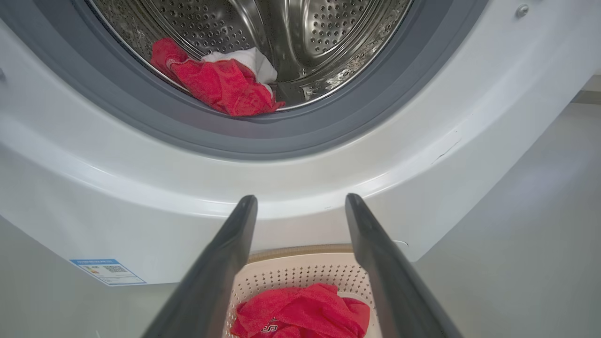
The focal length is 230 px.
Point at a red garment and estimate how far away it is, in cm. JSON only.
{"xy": [219, 81], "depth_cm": 24.6}
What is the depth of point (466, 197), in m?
0.32
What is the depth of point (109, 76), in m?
0.17
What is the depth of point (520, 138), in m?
0.24
